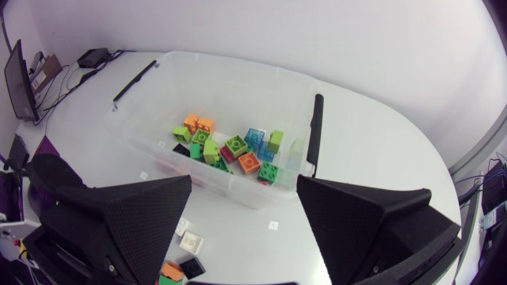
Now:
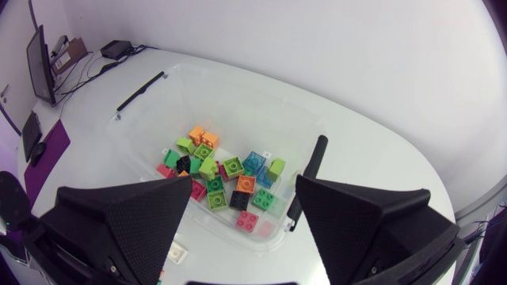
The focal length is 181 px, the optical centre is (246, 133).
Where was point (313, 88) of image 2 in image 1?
[294, 68]
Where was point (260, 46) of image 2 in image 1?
[239, 34]
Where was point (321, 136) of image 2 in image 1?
[317, 95]
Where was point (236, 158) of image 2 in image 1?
[237, 136]
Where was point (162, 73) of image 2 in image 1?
[154, 61]
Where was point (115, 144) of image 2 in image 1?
[117, 132]
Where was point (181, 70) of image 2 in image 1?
[172, 58]
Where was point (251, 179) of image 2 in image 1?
[252, 156]
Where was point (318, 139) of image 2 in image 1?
[315, 98]
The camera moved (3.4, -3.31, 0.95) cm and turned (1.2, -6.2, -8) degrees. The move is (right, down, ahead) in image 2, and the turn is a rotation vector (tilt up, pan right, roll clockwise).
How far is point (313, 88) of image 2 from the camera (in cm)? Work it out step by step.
In image 1: (294, 68)
Lens distortion: too large to triangulate
Depth ≈ 52.7 cm
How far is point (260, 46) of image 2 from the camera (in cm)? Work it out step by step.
In image 1: (239, 34)
Lens distortion: too large to triangulate
Depth ≈ 51.2 cm
